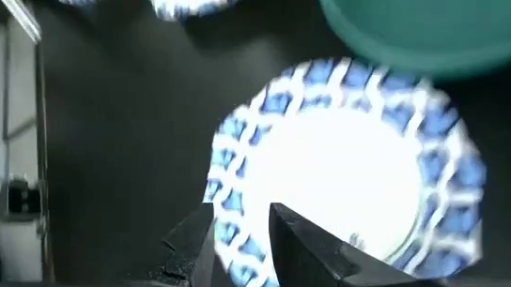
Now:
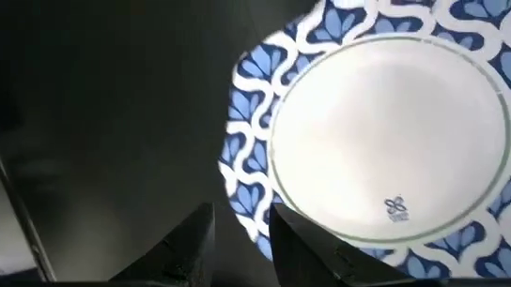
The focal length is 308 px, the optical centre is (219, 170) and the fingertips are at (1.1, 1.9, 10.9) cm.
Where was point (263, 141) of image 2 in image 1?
[238, 189]
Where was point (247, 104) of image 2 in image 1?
[222, 159]
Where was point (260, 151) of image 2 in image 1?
[236, 198]
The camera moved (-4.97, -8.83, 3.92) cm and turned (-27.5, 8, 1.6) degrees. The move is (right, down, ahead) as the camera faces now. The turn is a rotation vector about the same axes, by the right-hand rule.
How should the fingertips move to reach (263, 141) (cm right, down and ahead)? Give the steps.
Match in image 1: (238, 189)
Lens distortion: small
Without the rotation = (238, 189) rotated by (27.5, -8, -1.6) degrees = (192, 33)
Shift in y = 33 - 141 = -108 px
Pixels from centre = 33 - 170 = -137 px
Depth = (focal length × move down - pixels from centre × move ahead) / shift = (308 × (-8.83) - (-137) × 3.92) / (-108) = (-2719.64 - (-537.04)) / (-108) = -2182.6 / (-108) = 20.2 cm
Right of the camera = (x - centre x) × depth / focal length = (263 - 219) × 20.2 / 308 = 2.9 cm
Down from the camera = (y - centre y) × depth / focal length = (141 - 170) × 20.2 / 308 = -1.9 cm
From the fingertips = (right, down, depth) - fingertips = (2.9, -1.9, 20.2) - (1.1, 1.9, 10.9) = (1.8, -3.8, 9.3) cm
Would closing now pinch that exact spot? no
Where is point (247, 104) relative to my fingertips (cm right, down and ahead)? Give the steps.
Match in image 1: (222, 159)
Lens distortion: small
Without the rotation = (222, 159) rotated by (27.5, -8, -1.6) degrees = (172, -5)
Shift in y = -5 - 104 = -109 px
Pixels from centre = -5 - 170 = -175 px
Depth = (focal length × move down - pixels from centre × move ahead) / shift = (308 × (-8.83) - (-175) × 3.92) / (-109) = (-2719.64 - (-686)) / (-109) = -2033.64 / (-109) = 18.7 cm
Right of the camera = (x - centre x) × depth / focal length = (247 - 219) × 18.7 / 308 = 1.7 cm
Down from the camera = (y - centre y) × depth / focal length = (104 - 170) × 18.7 / 308 = -4.0 cm
From the fingertips = (right, down, depth) - fingertips = (1.7, -4.0, 18.7) - (1.1, 1.9, 10.9) = (0.6, -5.9, 7.8) cm
Would closing now pinch that exact spot? no
